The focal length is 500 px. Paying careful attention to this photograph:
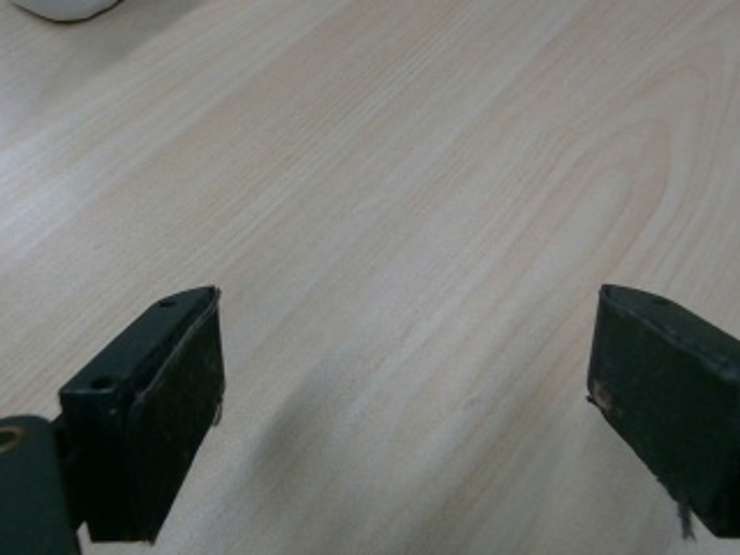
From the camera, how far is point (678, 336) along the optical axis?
0.241 feet

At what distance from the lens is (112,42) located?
0.673ft

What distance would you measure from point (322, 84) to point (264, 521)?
0.139 m

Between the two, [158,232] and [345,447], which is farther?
[158,232]

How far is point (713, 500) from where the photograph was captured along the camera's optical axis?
0.066 meters

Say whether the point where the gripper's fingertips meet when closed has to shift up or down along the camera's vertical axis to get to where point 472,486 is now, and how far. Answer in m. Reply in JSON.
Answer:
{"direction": "down", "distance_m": 0.037}

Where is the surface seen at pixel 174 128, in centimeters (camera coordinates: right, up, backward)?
(-6.8, 5.2, -17.3)

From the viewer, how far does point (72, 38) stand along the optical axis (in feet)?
0.690

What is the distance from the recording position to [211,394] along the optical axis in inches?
3.82

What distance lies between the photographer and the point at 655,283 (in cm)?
12.3

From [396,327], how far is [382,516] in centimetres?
4.3

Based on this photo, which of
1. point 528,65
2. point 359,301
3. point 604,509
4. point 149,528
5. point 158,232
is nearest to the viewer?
point 149,528

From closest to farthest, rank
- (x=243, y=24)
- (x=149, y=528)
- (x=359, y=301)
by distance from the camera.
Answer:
(x=149, y=528) → (x=359, y=301) → (x=243, y=24)

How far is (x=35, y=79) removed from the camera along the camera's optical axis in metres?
0.198

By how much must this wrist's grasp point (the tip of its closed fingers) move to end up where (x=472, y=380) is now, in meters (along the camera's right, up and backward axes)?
(0.014, -0.017, -0.002)

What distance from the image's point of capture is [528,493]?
101 millimetres

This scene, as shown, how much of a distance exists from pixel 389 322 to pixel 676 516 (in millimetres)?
71

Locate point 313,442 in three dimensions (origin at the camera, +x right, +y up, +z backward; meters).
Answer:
(-0.013, -0.037, -0.111)

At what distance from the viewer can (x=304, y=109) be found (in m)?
0.170

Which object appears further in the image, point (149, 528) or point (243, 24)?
point (243, 24)

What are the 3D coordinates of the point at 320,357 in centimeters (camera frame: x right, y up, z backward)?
(-1.2, -1.9, -12.2)

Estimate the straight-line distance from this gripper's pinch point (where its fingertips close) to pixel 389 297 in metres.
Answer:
0.016

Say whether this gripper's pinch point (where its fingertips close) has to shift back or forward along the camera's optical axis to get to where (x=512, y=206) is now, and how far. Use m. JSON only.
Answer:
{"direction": "forward", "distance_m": 0.027}

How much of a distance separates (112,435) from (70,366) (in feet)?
0.265

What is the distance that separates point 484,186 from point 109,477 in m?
0.117

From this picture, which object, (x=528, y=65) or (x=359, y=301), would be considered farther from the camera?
(x=528, y=65)
